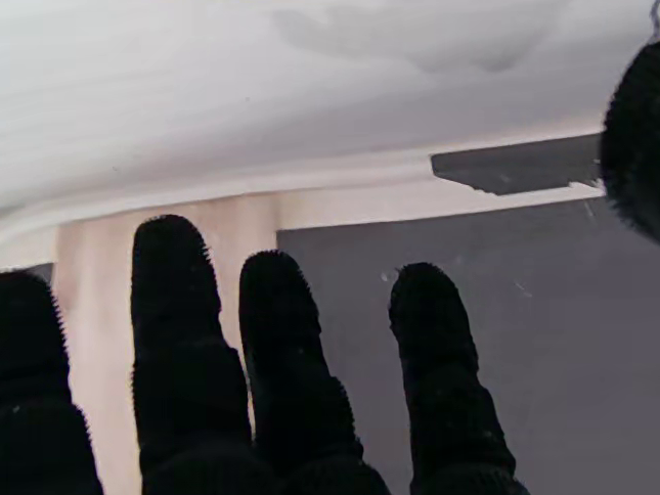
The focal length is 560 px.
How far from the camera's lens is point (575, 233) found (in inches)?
19.62

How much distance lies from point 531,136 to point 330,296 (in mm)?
241

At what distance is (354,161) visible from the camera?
1.678 ft

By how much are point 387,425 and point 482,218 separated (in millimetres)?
203

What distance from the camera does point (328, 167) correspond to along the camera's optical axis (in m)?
0.517

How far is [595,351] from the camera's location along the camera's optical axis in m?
0.475

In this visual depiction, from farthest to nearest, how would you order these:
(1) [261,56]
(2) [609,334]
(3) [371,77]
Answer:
(2) [609,334]
(3) [371,77]
(1) [261,56]

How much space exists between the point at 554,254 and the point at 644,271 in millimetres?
79

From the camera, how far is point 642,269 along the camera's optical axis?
1.589 feet

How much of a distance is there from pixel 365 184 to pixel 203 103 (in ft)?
0.680

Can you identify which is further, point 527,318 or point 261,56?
point 527,318

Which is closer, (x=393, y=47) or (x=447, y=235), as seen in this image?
(x=393, y=47)

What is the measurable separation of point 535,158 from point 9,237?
0.506 meters

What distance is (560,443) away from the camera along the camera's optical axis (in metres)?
0.462

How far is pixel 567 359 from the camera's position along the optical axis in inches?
18.75

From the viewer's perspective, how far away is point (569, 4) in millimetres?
307

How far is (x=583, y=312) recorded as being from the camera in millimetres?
483

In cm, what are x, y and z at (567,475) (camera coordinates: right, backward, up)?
(19.4, -45.5, -18.5)

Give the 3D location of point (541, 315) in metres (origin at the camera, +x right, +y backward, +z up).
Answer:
(0.188, -0.487, -0.059)

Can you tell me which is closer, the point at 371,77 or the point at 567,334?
the point at 371,77

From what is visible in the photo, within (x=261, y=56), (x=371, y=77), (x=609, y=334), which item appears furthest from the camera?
(x=609, y=334)

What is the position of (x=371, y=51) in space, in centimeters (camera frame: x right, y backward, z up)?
(2.6, -32.8, 11.8)

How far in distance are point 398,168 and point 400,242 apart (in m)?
0.072
